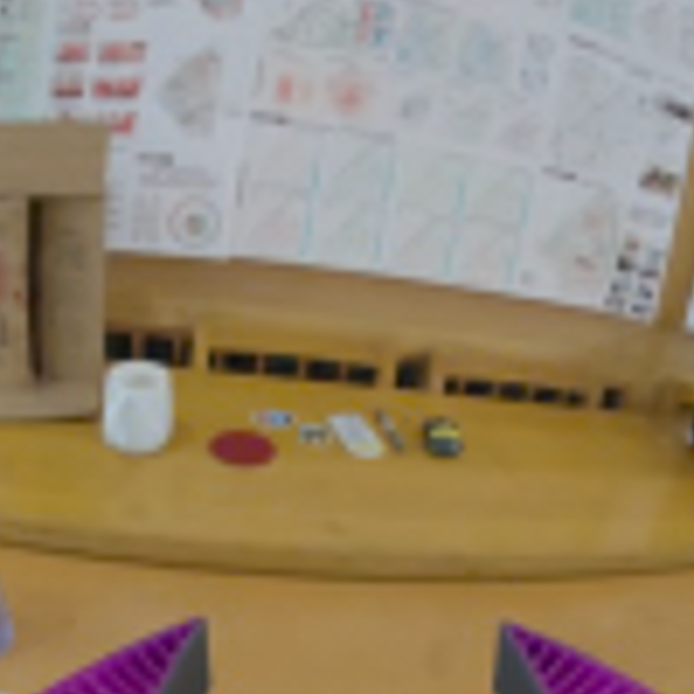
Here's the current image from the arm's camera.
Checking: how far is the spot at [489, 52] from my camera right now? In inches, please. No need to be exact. 36
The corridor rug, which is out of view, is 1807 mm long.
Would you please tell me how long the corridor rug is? The corridor rug is 1807 mm long.
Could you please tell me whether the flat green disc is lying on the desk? There is a flat disc there, but it's red.
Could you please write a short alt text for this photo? A blurry view of a wooden desk with a cup, a cardboard box and a few small items in front of a wall of printed sheets.
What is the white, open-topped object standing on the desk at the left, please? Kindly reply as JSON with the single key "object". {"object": "cup"}
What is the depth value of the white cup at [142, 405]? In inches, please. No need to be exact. 28
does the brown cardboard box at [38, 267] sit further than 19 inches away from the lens Yes
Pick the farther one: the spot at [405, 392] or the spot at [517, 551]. spot at [405, 392]
